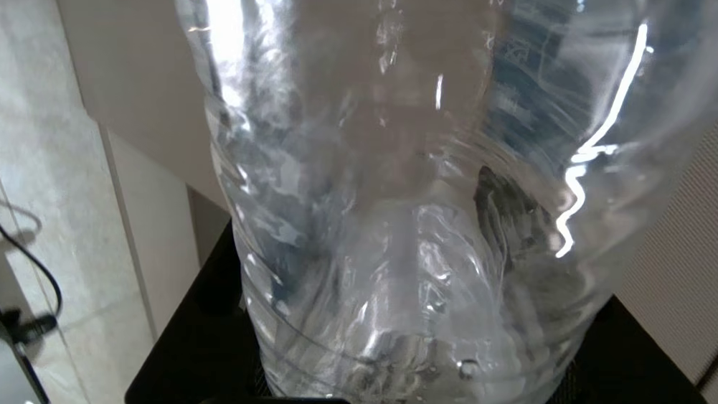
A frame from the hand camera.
the spot at pixel 45,367 distance to camera - 79 centimetres.
farther object (the spot at pixel 123,8 | the spot at pixel 44,293) - The spot at pixel 44,293.
the spot at pixel 8,118 minus the spot at pixel 158,143 depth - 10 centimetres.
depth at the spot at pixel 677,311 - 19 centimetres.
3D distance between the spot at pixel 123,8 and the spot at pixel 44,293 - 53 centimetres.
